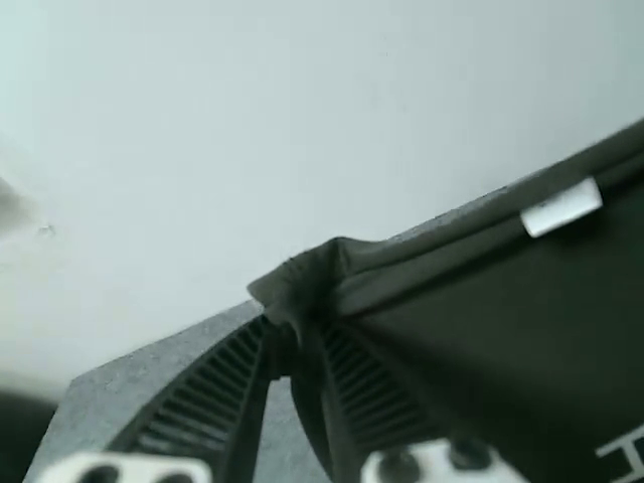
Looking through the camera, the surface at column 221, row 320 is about 21.1 in away.
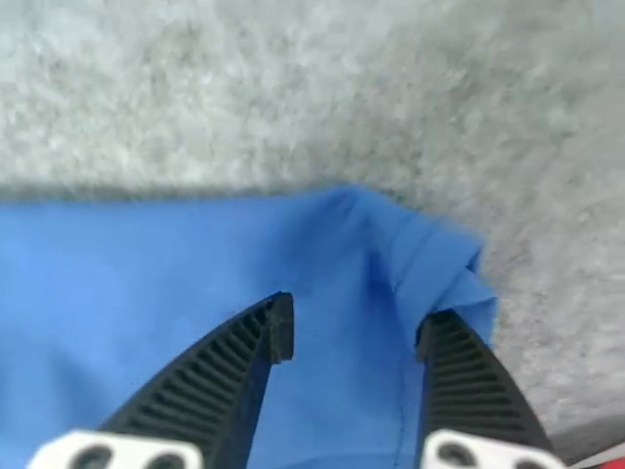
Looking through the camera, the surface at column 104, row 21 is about 4.5 in away.
